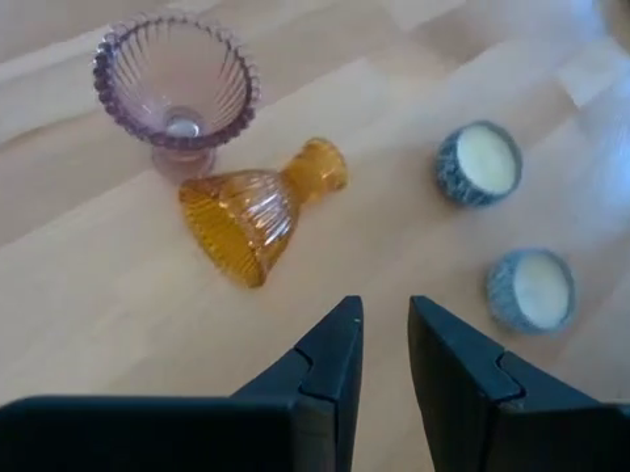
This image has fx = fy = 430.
Question: How far ahead of the fingertips is the blue-patterned holder at (463, 192), measured along the gripper's pointing direction in mm? Roughly is fine. Leave out the unit.
Answer: 203

Question: What's the approach distance from the fingertips to the amber at (242, 205) in mm? Roughly is fine. Leave out the unit.
Answer: 113

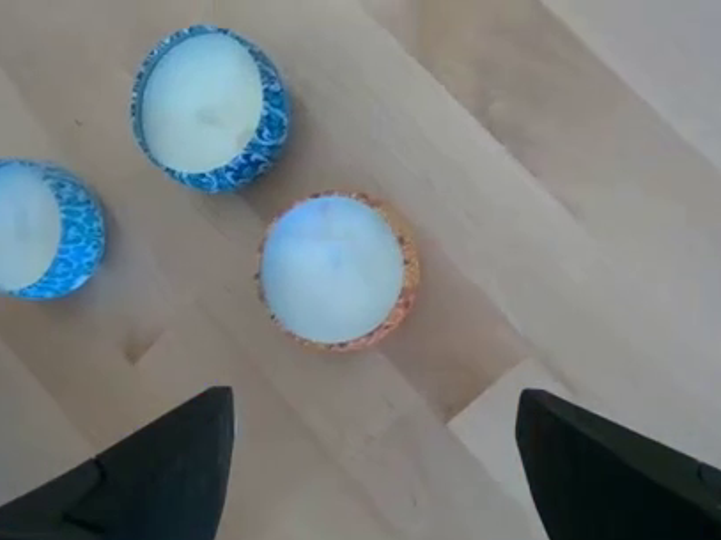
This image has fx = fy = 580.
Question: How far ahead of the fingertips is the candle stick holder at (192, 107), measured along the gripper's pointing direction in mm? Roughly is fine. Leave out the unit.
Answer: 149

Question: What's the approach distance from the fingertips to the blue-patterned holder at (227, 177) in mm? Roughly is fine. Leave out the unit.
Answer: 137

